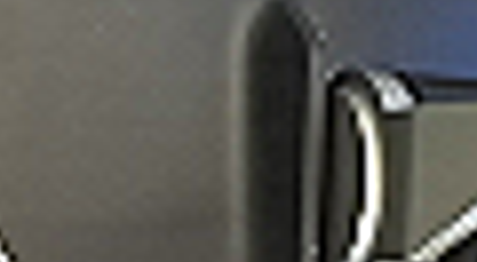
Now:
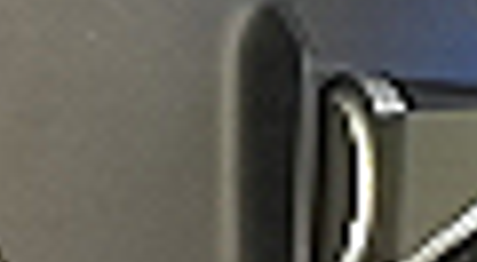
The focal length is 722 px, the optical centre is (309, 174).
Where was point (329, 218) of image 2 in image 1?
[337, 211]
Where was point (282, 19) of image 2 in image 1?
[290, 15]
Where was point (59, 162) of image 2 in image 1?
[67, 156]
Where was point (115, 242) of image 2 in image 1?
[123, 235]
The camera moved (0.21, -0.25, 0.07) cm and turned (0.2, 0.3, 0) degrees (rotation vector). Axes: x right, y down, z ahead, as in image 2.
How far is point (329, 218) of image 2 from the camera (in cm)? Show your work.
Same point in image 1: (337, 211)
Lens distortion: small
Without the rotation = (337, 211) rotated by (-0.2, -0.3, 0) degrees = (333, 214)
Disparity in x = 333 - 329 = 4 px, too small to triangulate
Estimated depth ~ 37.9 cm
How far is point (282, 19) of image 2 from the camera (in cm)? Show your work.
Same point in image 1: (290, 15)
Lens distortion: small
Without the rotation = (290, 15) rotated by (-0.2, -0.3, 0) degrees = (286, 18)
Disparity in x = 286 - 282 = 4 px, too small to triangulate
Estimated depth ~ 42.8 cm
